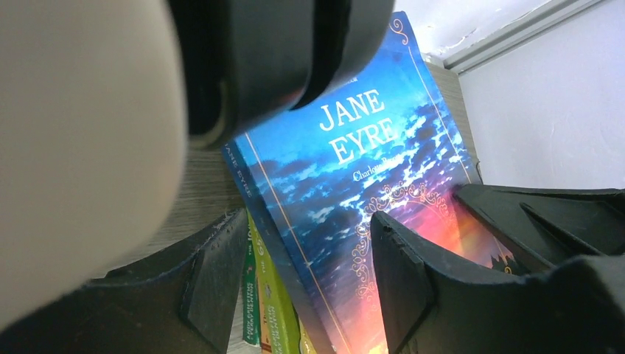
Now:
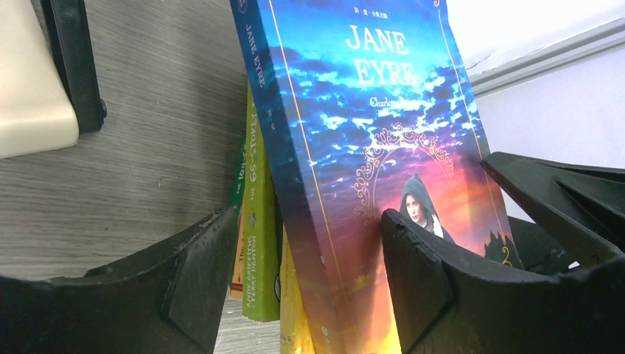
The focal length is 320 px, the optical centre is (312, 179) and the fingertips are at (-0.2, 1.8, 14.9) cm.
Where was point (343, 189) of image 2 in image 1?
[342, 276]
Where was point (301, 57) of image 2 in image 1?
[279, 164]
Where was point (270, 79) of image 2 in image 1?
[256, 194]
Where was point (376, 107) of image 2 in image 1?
[361, 179]
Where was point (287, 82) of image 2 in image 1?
[271, 195]
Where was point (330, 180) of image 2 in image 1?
[328, 272]
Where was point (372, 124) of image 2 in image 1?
[359, 199]
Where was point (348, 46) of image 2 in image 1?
[322, 130]
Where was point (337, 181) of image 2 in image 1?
[335, 270]
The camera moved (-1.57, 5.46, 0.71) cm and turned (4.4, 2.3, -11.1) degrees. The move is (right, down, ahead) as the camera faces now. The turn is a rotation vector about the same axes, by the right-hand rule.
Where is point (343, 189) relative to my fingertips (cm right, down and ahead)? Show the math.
In image 1: (342, 276)
Lens distortion: small
Without the rotation = (342, 276) rotated by (-4.4, -2.3, 11.1) degrees = (308, 306)
Shift in y = 306 - 189 = 117 px
Pixels from centre = 306 - 179 = 127 px
Depth = (focal length · move down - pixels from centre · move ahead) / shift = (320 · 5.46 - 127 · 0.71) / 117 = (1747.2 - 90.17) / 117 = 1657.03 / 117 = 14.2 cm
Right of the camera = (x - centre x) · depth / focal length = (343 - 312) · 14.2 / 320 = 1.4 cm
Down from the camera = (y - centre y) · depth / focal length = (189 - 179) · 14.2 / 320 = 0.4 cm
Offset = (right, down, depth) - fingertips = (1.4, 0.4, 14.2) - (-0.2, 1.8, 14.9) = (1.6, -1.4, -0.7) cm
Would closing now pinch that exact spot? maybe
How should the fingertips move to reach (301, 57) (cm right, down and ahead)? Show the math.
In image 1: (279, 164)
Lens distortion: small
Without the rotation = (279, 164) rotated by (-4.4, -2.3, 11.1) degrees = (267, 181)
Shift in y = 181 - 57 = 124 px
Pixels from centre = 181 - 179 = 2 px
Depth = (focal length · move down - pixels from centre · move ahead) / shift = (320 · 5.46 - 2 · 0.71) / 124 = (1747.2 - 1.42) / 124 = 1745.78 / 124 = 14.1 cm
Right of the camera = (x - centre x) · depth / focal length = (301 - 312) · 14.1 / 320 = -0.5 cm
Down from the camera = (y - centre y) · depth / focal length = (57 - 179) · 14.1 / 320 = -5.4 cm
Offset = (right, down, depth) - fingertips = (-0.5, -5.4, 14.1) - (-0.2, 1.8, 14.9) = (-0.3, -7.2, -0.8) cm
Would closing now pinch that exact spot? no
